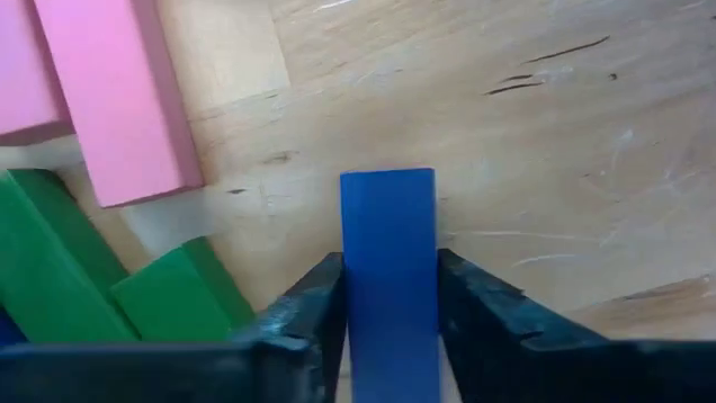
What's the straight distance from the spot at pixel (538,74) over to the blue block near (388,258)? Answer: 61 mm
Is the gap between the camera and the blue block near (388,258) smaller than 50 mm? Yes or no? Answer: no
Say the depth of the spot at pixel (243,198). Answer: 99 mm
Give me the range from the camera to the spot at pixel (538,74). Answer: 94 mm
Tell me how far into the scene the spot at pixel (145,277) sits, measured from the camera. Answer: 91 mm
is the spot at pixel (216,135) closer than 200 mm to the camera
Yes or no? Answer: yes
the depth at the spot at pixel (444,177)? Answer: 97 mm
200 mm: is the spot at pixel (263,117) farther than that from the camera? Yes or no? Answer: no
